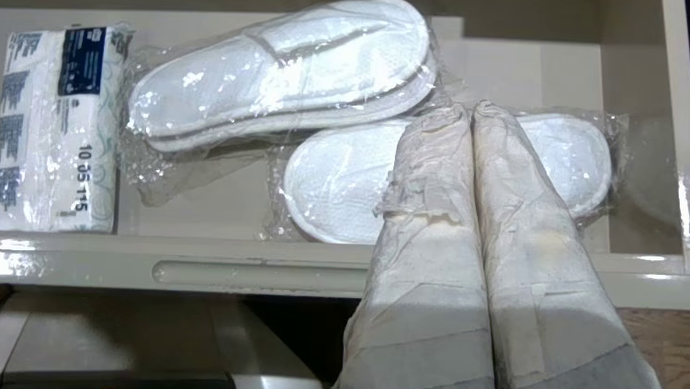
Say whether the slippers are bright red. No, they are white.
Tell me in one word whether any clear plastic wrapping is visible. Yes
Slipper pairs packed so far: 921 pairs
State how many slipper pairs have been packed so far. 921 pairs
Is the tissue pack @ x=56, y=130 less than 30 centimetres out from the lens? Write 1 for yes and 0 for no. 0
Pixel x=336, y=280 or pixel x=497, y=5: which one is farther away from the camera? Pixel x=497, y=5
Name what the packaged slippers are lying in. An open drawer.
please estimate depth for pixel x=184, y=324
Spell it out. Sixty-four centimetres
